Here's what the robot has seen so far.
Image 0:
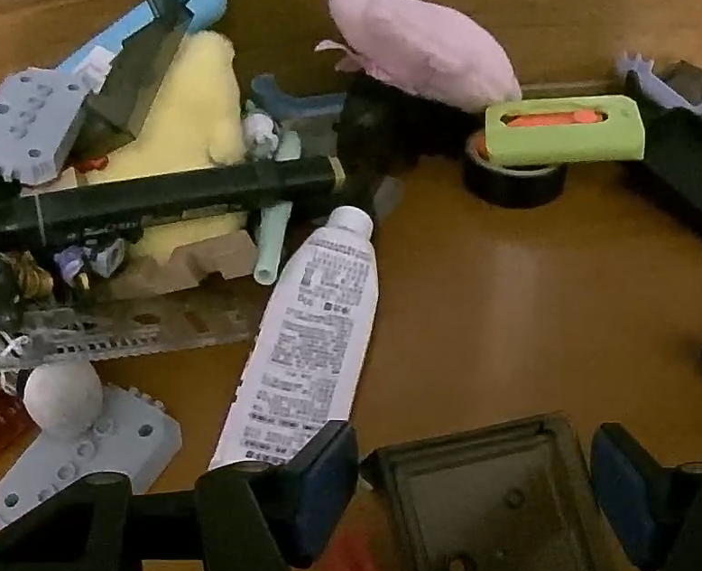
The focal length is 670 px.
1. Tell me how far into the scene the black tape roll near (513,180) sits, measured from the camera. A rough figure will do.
281 mm
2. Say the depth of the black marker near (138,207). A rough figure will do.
221 mm
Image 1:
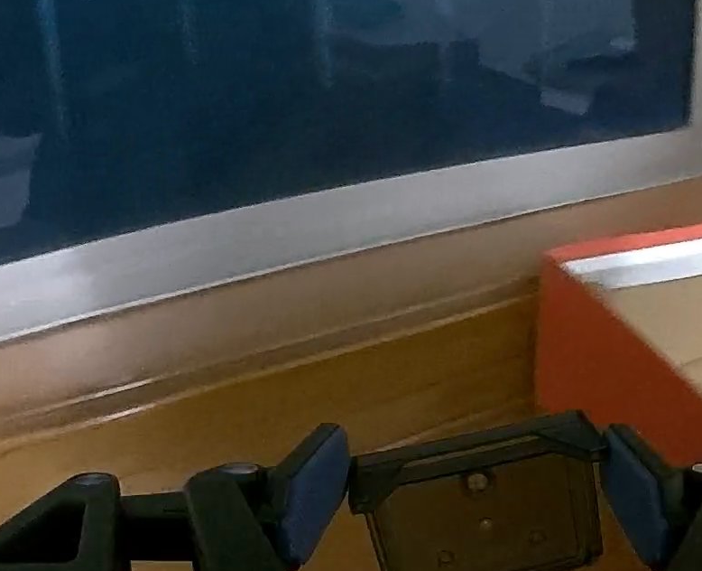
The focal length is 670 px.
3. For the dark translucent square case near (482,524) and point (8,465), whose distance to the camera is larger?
point (8,465)
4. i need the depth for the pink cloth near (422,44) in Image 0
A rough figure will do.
267 mm
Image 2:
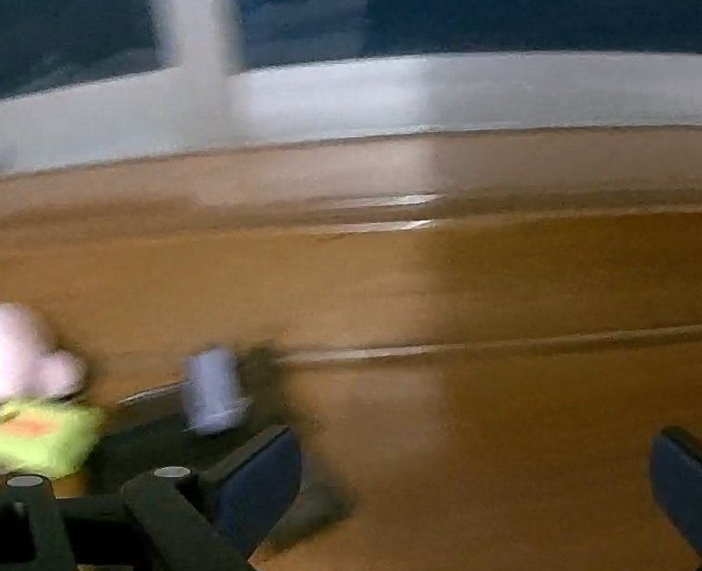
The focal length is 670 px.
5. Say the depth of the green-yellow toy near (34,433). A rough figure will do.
313 mm
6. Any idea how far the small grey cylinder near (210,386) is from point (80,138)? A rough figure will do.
241 mm
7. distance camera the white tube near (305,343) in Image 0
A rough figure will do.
227 mm
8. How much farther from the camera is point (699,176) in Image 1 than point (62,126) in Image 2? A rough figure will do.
98 mm
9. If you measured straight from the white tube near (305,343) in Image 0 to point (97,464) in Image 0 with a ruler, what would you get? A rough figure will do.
80 mm
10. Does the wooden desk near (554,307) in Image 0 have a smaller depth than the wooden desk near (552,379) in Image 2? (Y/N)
Y
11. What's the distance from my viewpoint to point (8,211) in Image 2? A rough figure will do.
405 mm
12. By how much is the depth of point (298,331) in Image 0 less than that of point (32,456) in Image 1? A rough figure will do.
111 mm
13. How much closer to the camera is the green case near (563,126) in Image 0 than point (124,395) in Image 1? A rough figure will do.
81 mm
